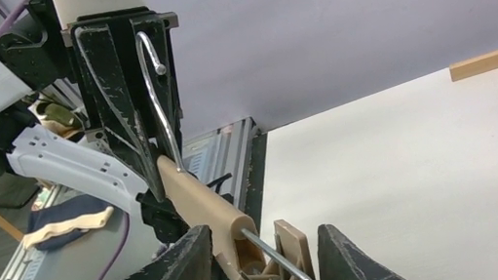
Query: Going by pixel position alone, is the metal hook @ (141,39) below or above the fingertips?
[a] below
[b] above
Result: [b] above
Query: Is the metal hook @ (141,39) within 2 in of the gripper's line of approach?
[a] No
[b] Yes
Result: [a] No
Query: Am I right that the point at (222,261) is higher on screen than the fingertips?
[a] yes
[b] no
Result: [b] no
